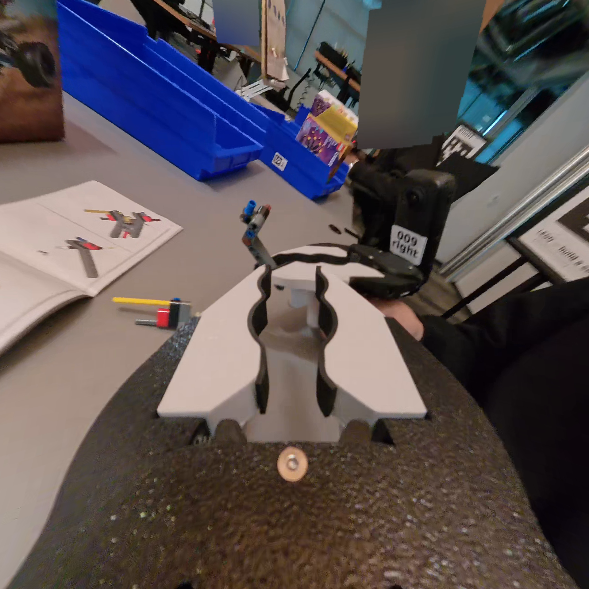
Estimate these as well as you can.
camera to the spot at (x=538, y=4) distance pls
254.7 centimeters.
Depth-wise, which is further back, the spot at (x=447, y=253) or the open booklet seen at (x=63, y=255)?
The spot at (x=447, y=253).
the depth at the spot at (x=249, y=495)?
4.6 centimeters.
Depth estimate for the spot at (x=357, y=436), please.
5.8 centimeters.
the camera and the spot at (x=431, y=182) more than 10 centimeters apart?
Yes.
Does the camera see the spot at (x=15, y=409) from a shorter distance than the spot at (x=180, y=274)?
Yes.
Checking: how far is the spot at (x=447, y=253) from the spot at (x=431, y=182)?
433.3 centimeters.
